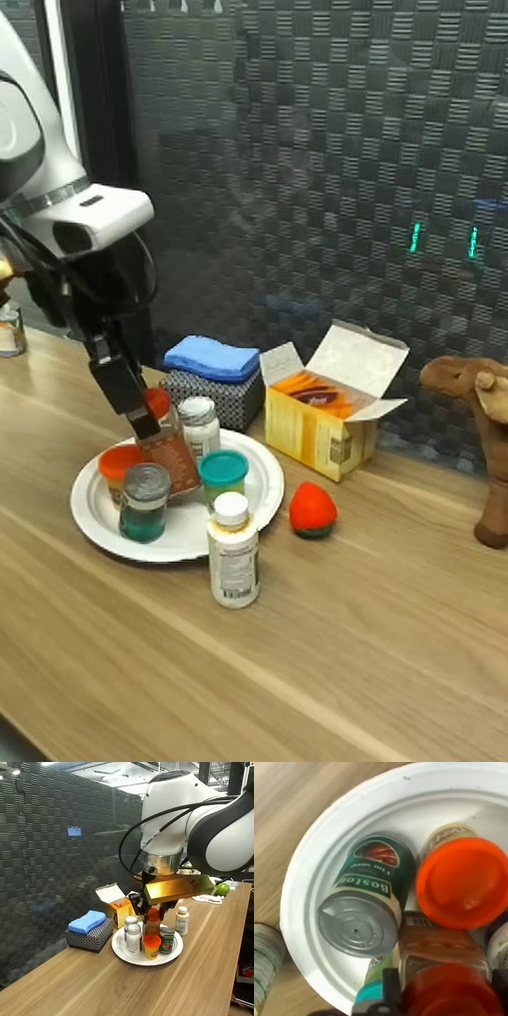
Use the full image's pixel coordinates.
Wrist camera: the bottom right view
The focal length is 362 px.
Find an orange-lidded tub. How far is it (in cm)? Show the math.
Position in the image: (466, 883)
Opposite edges: (465, 836), (465, 929)
Size in the image = 929 − 836 = 93 px
Physical size ≈ 4.8 cm
Distance = focal length × physical size ÷ size in the image = 362 × 4.8 ÷ 93 = 18.7 cm
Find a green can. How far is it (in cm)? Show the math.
Position in the image: (375, 881)
Opposite edges: (332, 886), (404, 906)
Size in the image = √((404 − 332)² + (906 − 886)²) = 75 px
Physical size ≈ 4.0 cm
Distance = focal length × physical size ÷ size in the image = 362 × 4.0 ÷ 75 = 19.3 cm
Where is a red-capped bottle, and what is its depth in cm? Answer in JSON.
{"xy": [439, 946], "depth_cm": 17.7}
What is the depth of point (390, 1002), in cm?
13.1
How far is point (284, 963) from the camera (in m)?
0.298
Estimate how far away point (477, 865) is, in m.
0.182
